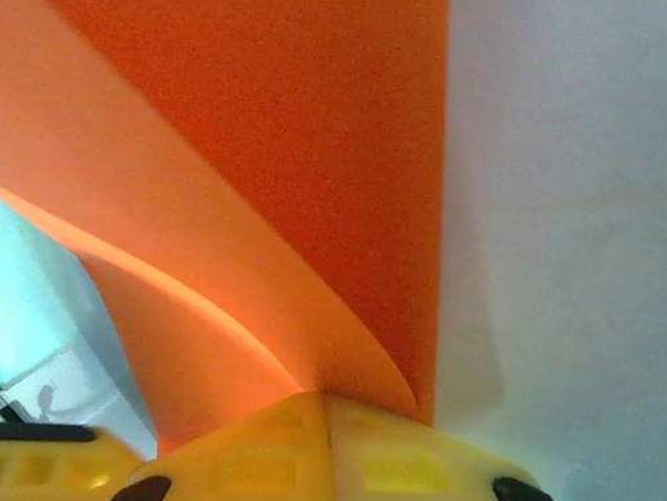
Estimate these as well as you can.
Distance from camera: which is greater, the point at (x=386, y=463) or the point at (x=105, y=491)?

The point at (x=105, y=491).

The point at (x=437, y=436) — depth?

7.5 cm.

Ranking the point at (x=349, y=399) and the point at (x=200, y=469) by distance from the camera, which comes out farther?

The point at (x=349, y=399).

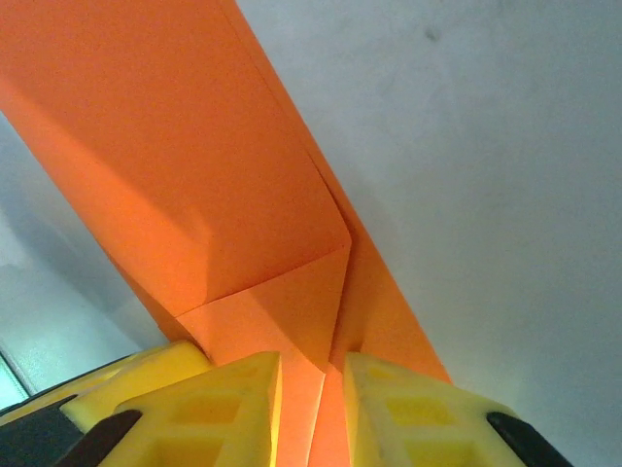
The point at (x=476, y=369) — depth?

7.4 cm.

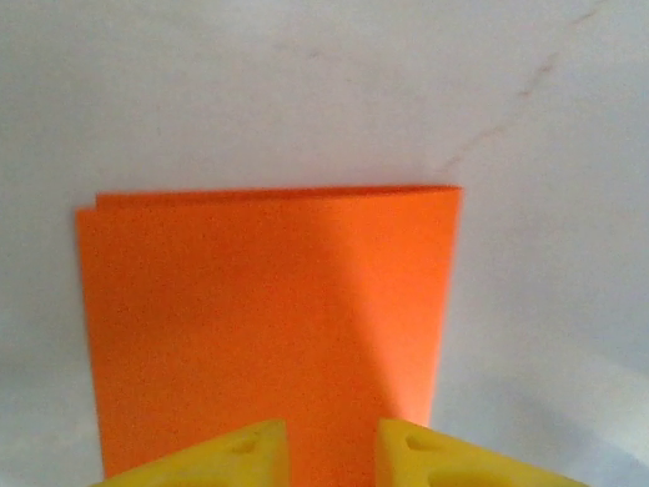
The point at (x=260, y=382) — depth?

12.7 cm.

